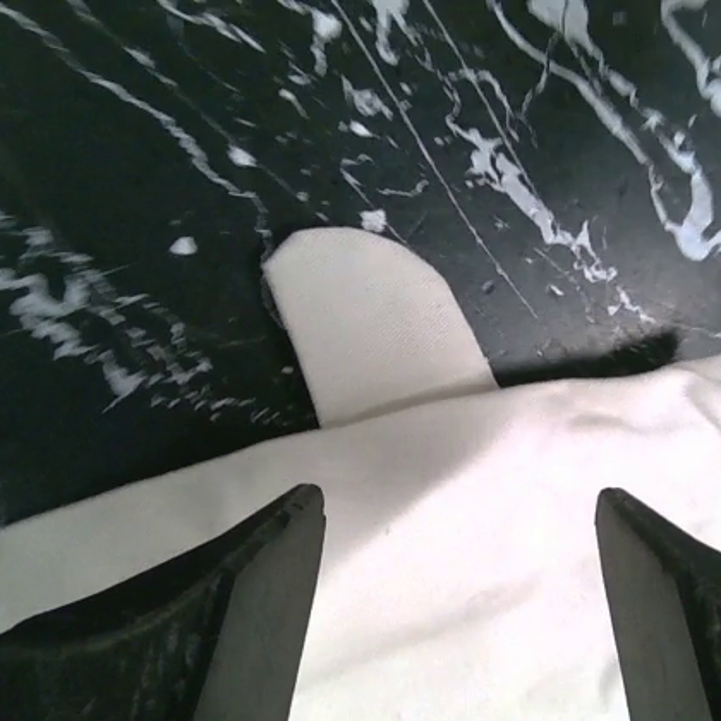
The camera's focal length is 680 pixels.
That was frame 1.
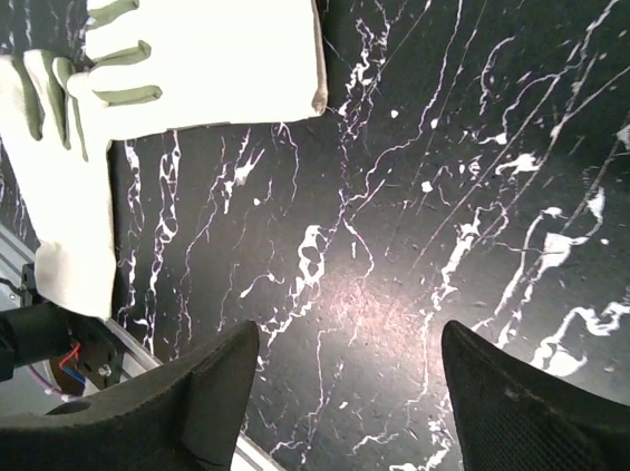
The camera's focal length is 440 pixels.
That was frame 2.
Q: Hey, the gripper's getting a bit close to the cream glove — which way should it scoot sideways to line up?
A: left
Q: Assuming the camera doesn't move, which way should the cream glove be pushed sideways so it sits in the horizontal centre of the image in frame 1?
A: left
